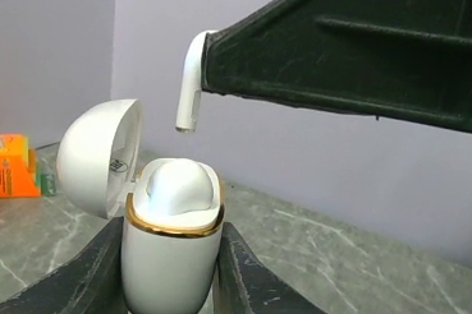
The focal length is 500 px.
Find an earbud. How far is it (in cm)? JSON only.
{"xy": [191, 83], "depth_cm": 14.4}
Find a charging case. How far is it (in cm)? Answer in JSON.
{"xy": [170, 271], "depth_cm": 10.6}
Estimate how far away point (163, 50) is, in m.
0.877
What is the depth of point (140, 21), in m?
0.885
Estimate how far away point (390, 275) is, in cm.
63.2
